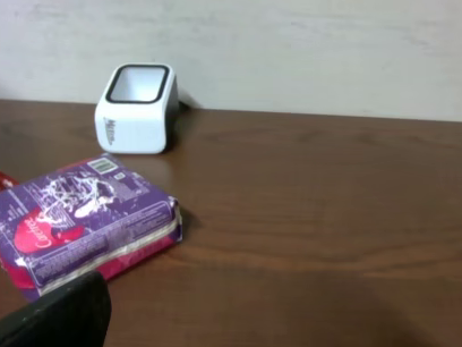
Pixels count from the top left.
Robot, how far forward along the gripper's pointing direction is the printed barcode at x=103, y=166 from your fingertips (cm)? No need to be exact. Approx. 25 cm
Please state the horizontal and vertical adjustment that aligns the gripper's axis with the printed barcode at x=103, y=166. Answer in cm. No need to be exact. 18 cm left and 7 cm down
